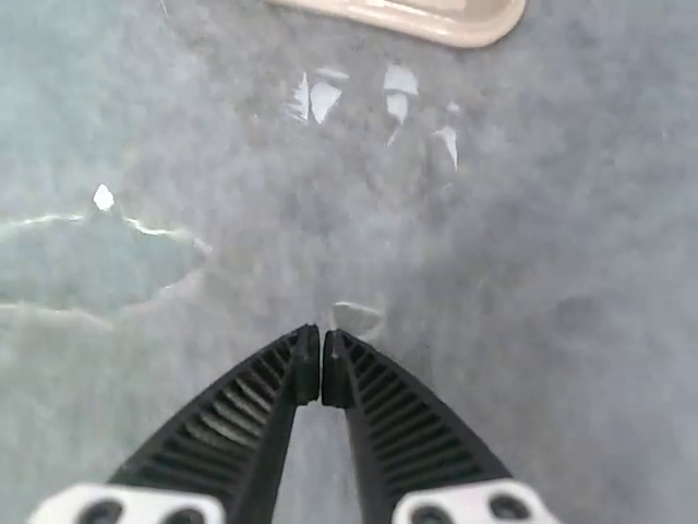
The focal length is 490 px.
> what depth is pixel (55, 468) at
14.5 cm
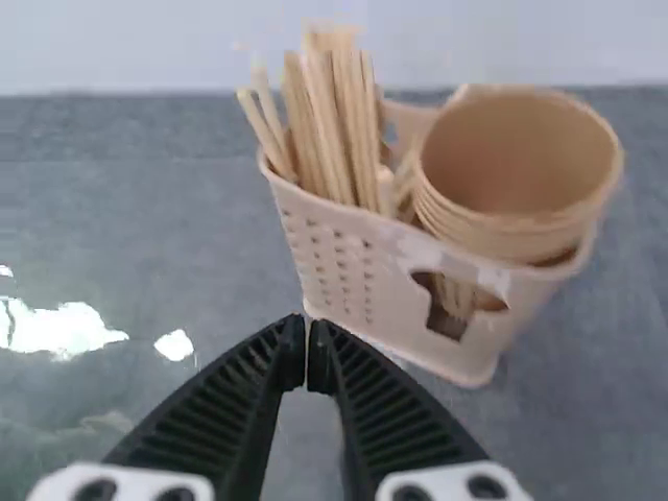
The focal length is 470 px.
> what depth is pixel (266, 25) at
44.5 cm
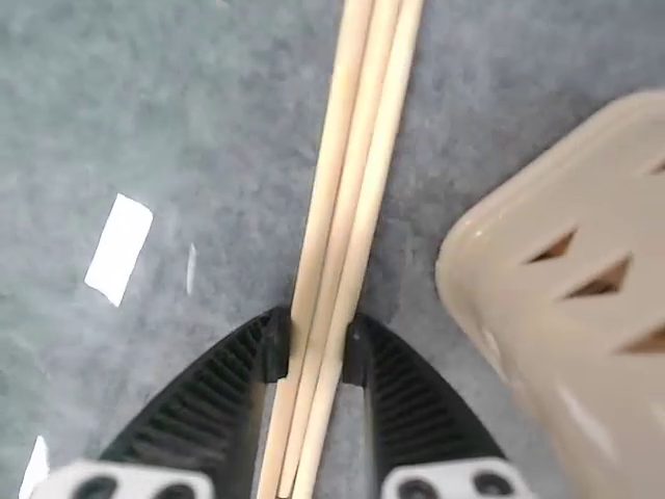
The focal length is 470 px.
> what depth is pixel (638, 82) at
10.2 cm
